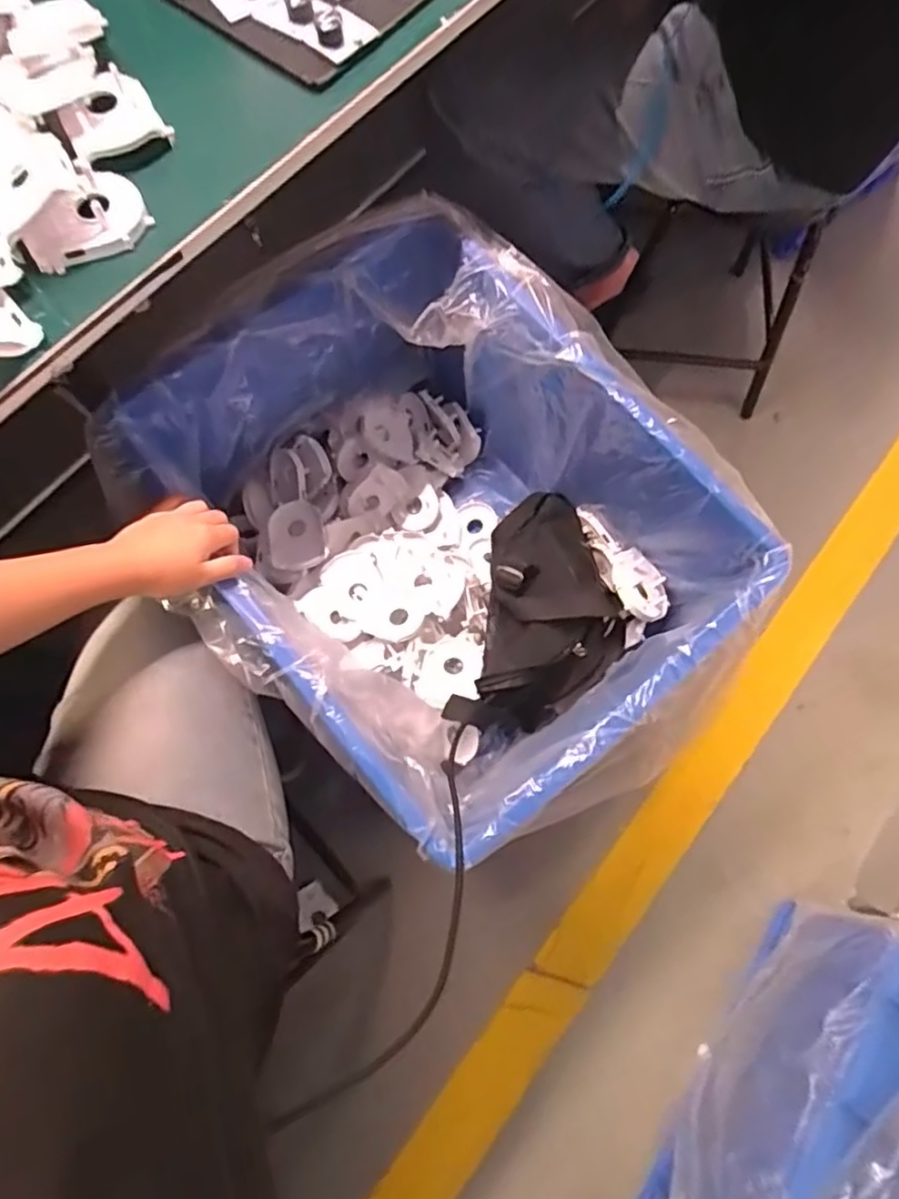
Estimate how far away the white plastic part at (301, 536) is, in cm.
76.9
